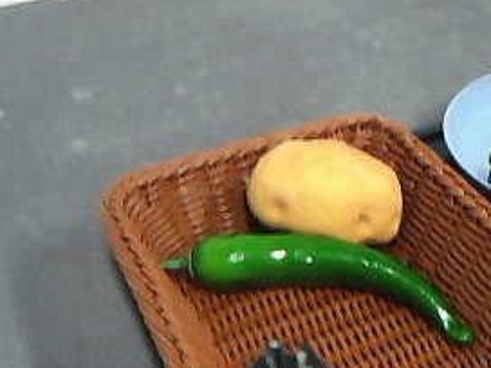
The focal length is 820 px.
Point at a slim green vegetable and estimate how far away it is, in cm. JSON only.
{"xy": [244, 260], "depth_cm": 44.7}
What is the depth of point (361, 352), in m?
0.43
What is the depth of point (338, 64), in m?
0.69
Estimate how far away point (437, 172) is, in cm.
46.6
